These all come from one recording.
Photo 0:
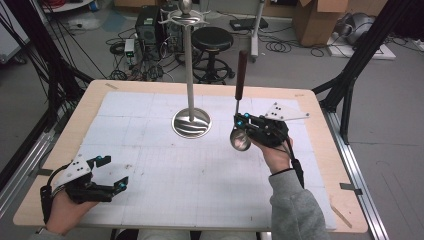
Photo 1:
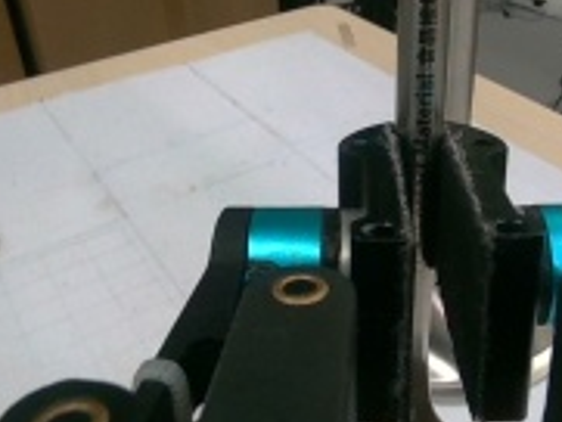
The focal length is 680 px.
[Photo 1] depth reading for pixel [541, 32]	2.352 meters
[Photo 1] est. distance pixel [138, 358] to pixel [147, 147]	0.206 meters
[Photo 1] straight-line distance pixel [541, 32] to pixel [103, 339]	2.366 meters
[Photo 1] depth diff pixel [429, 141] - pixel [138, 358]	-0.244 meters
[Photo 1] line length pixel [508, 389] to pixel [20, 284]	0.357 meters
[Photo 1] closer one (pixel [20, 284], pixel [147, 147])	pixel [20, 284]
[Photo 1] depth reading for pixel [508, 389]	0.082 meters
